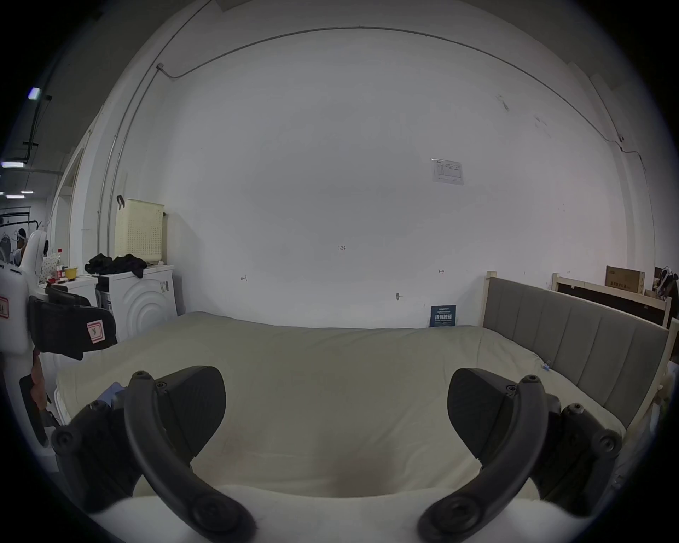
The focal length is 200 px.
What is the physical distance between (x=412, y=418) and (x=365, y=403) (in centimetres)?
14.3

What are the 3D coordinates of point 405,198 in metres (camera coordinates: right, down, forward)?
(0.390, -0.434, 1.103)

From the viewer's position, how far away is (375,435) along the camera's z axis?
384 millimetres

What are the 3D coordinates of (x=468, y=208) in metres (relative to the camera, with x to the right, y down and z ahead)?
(0.823, -0.408, 1.072)

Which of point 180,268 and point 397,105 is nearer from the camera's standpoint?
point 397,105

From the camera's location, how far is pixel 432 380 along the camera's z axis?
58.6cm

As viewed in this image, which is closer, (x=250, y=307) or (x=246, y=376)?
(x=246, y=376)

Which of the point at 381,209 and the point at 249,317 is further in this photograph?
the point at 249,317

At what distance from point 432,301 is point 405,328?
0.241 m

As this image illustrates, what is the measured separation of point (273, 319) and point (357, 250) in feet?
2.263

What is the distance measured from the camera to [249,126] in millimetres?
1114

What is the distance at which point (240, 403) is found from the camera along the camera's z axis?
464 millimetres

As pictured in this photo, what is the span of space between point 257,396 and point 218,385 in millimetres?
577

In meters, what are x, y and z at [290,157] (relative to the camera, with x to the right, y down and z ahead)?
(-0.310, -0.731, 1.123)

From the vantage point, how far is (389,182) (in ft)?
3.609

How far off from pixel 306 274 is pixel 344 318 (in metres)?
0.353

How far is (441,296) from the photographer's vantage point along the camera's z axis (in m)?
1.144

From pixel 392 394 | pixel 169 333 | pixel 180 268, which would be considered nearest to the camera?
pixel 392 394

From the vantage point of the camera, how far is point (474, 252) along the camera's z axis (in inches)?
43.24

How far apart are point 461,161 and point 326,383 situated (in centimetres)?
145.6

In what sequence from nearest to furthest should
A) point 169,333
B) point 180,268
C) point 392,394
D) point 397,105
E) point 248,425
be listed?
1. point 248,425
2. point 392,394
3. point 169,333
4. point 397,105
5. point 180,268

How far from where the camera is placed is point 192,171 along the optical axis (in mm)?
1183

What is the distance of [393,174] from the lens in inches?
42.99
